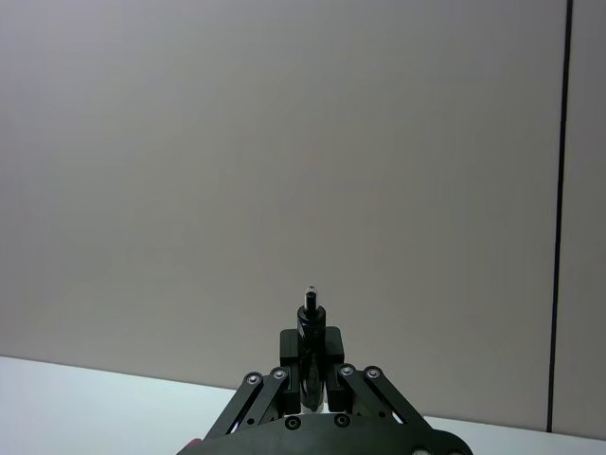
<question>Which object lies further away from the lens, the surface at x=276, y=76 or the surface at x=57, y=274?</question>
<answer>The surface at x=57, y=274 is farther.</answer>
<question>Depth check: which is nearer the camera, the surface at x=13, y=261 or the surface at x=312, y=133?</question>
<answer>The surface at x=312, y=133 sits closer.</answer>
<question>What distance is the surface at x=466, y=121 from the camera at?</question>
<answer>Its depth is about 0.406 m.</answer>
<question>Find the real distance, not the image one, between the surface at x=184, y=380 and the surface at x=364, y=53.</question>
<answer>Approximately 0.581 m.</answer>
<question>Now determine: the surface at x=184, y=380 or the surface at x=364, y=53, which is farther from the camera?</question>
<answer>The surface at x=184, y=380 is farther.</answer>
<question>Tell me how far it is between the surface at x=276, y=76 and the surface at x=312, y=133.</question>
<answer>approx 0.083 m</answer>
